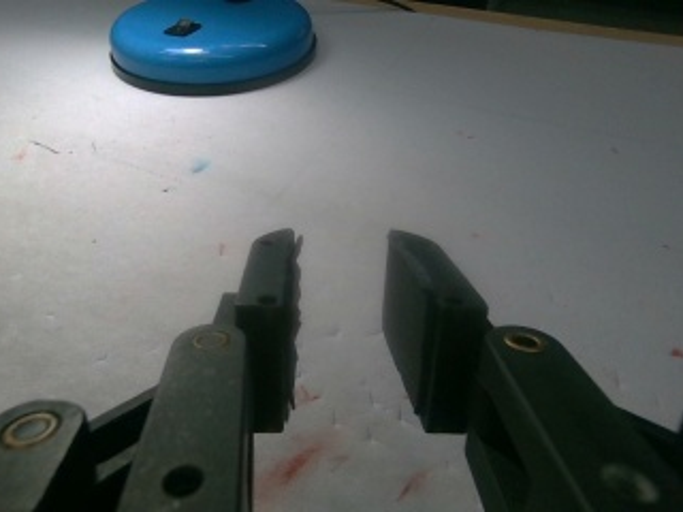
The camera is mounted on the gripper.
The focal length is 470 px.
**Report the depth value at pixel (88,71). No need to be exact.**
0.30 m

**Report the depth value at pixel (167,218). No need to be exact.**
0.19 m

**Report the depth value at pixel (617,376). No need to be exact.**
0.15 m

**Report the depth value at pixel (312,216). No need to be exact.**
0.20 m

